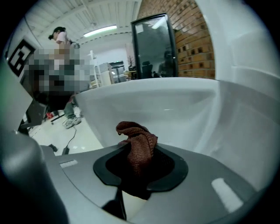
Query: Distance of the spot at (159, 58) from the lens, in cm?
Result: 46.7 cm
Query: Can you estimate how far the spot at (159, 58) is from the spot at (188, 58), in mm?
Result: 264 mm
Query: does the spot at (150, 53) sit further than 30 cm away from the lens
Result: yep
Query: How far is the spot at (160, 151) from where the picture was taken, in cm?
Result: 6.9 cm
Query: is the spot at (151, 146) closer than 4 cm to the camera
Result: nope
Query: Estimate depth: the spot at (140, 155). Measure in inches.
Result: 3.0 in
